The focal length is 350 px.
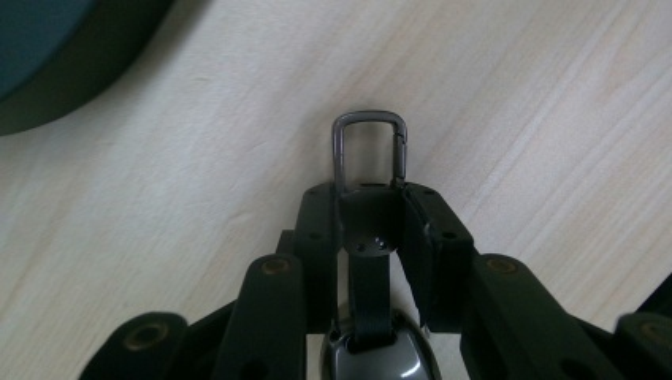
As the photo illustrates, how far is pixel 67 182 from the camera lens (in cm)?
10.4

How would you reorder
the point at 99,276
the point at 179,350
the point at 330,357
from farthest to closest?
the point at 99,276, the point at 330,357, the point at 179,350

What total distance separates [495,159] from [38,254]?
0.152 meters

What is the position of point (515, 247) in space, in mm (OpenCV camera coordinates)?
(66, 21, 125)

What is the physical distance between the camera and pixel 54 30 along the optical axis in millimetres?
69

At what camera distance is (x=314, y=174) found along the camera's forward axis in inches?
4.39

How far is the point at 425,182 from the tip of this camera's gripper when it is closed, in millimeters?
23

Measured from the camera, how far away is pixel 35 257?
109 mm

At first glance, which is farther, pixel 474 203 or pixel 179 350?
pixel 474 203

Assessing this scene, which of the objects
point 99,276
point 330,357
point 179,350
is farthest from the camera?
point 99,276

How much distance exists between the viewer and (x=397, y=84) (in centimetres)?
10.7

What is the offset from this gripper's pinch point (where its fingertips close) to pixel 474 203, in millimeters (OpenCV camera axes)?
(39, -3, 6)

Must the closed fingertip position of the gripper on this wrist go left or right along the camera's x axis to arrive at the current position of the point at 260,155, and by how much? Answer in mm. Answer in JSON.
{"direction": "left", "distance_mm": 33}

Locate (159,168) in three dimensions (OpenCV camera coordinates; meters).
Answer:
(-0.055, -0.007, 0.106)

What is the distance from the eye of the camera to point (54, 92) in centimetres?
8.2

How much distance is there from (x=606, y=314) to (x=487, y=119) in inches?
3.71

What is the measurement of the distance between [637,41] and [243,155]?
0.133 metres

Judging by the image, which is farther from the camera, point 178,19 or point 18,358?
point 18,358

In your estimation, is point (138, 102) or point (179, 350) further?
point (138, 102)

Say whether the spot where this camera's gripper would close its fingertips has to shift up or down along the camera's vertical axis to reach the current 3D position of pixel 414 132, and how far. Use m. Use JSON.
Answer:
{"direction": "up", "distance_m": 0.026}

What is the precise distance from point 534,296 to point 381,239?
1.50 inches

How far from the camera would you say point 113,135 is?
0.335 feet

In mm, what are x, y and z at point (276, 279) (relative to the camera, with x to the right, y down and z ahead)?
(-11, 16, 63)

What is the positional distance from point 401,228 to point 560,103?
7.3 cm

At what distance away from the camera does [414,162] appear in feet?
0.373

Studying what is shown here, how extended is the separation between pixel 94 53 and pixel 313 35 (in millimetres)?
56

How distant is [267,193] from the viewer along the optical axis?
0.111 metres
